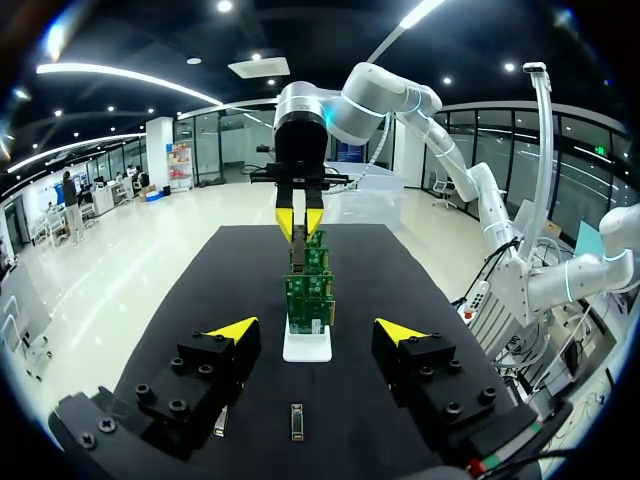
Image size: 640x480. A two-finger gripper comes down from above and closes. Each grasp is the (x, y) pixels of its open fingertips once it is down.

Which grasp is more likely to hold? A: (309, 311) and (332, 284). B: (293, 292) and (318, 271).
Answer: B

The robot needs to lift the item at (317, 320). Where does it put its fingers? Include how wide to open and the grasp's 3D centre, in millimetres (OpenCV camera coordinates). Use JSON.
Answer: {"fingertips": [[283, 289], [312, 273]], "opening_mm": 52, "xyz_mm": [-31, 50, 273]}

